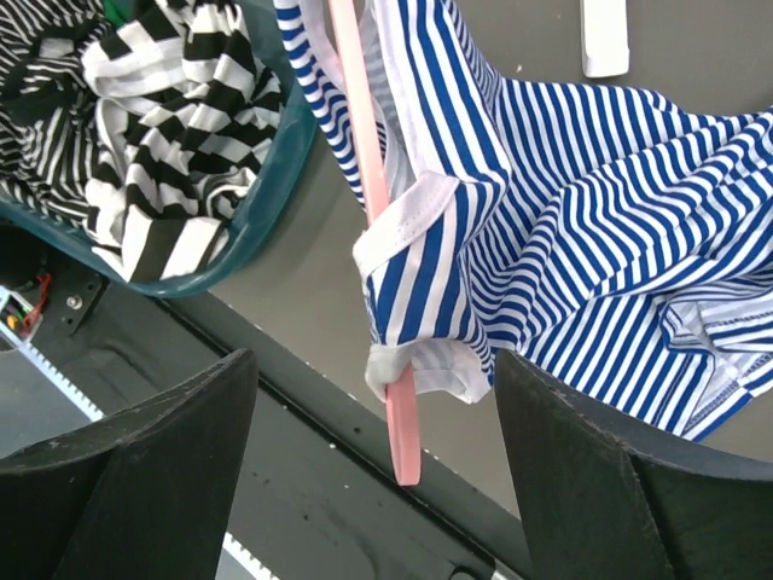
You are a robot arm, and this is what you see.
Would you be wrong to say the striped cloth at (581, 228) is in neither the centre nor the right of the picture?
yes

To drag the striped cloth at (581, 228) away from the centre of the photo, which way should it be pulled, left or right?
right

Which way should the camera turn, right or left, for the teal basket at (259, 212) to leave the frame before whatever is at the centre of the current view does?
right

